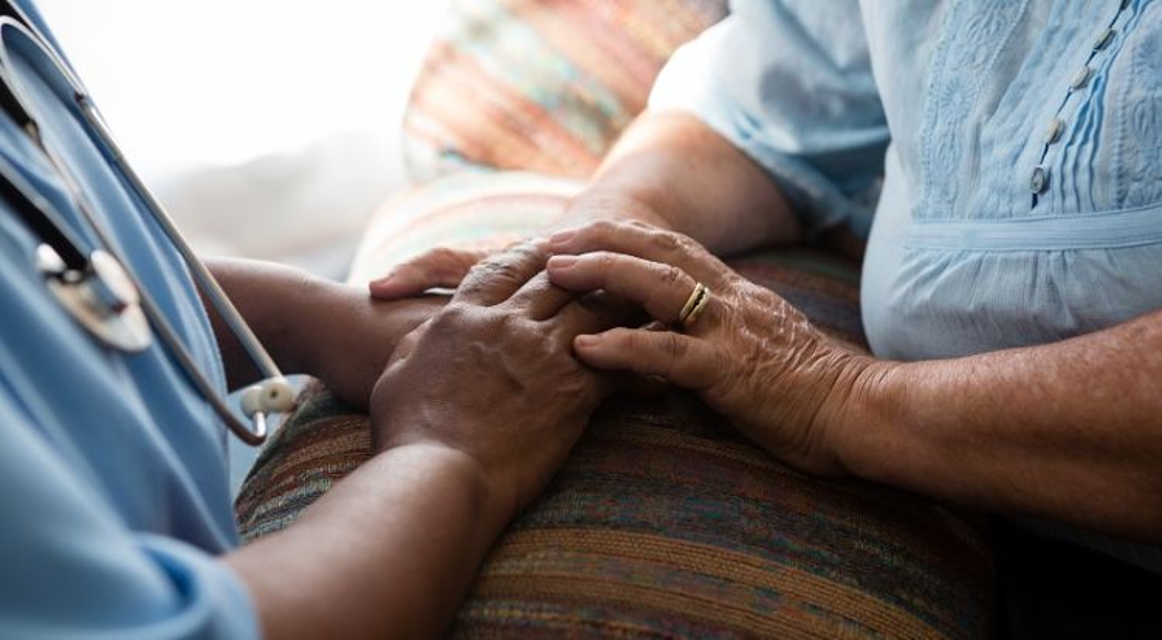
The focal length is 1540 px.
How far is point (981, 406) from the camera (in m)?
0.748
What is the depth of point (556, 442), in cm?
79.1
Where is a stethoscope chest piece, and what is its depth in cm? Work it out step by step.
Position in the image: (98, 298)
Opposite edges: (37, 247), (149, 343)
Size in the image = √((149 - 37)² + (343 - 247)²) = 148 px
Real size ≈ 6.0 cm
Depth = focal length × real size / size in the image = 1540 × 6.0 / 148 = 62.4 cm
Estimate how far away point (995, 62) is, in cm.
83.4
